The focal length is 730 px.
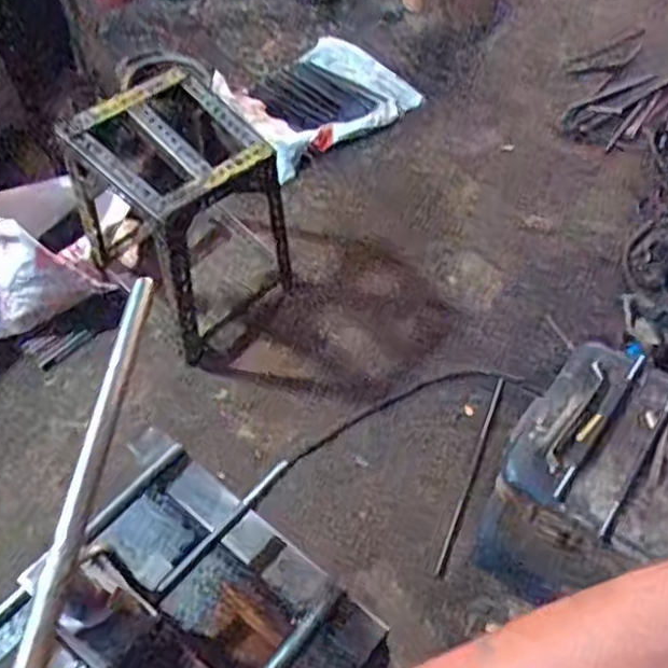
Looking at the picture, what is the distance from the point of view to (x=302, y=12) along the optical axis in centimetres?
267.5

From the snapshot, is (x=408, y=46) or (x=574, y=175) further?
(x=408, y=46)

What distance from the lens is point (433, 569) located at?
1352 millimetres

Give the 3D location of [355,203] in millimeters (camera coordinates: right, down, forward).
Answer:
(63, -393, 2188)

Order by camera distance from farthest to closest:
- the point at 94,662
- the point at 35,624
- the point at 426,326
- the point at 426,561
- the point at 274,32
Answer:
the point at 274,32 > the point at 426,326 > the point at 426,561 > the point at 94,662 > the point at 35,624

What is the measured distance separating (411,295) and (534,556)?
72.4cm

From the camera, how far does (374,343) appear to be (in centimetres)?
165.4

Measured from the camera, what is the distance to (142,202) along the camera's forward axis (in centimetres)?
113.5

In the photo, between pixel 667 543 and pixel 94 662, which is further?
pixel 667 543

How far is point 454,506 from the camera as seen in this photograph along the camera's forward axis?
1.39 meters

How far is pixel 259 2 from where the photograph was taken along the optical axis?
2.61m

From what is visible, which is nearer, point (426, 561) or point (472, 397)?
point (426, 561)

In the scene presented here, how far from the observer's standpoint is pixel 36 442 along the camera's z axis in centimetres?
153.5

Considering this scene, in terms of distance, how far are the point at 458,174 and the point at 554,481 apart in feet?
4.29

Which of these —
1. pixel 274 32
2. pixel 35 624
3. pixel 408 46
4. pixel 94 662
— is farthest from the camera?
pixel 408 46

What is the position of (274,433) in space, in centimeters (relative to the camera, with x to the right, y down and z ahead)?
(-12.6, 21.0, 154.3)

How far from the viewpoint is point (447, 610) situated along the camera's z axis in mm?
1327

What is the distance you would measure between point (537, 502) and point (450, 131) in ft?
4.68

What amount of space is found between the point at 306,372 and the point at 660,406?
0.76 m

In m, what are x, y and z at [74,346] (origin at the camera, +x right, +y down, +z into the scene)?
(-0.573, 0.027, 1.614)

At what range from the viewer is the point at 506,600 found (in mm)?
1317

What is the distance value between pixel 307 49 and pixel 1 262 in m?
1.37

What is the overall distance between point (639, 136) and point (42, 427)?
1.68 m
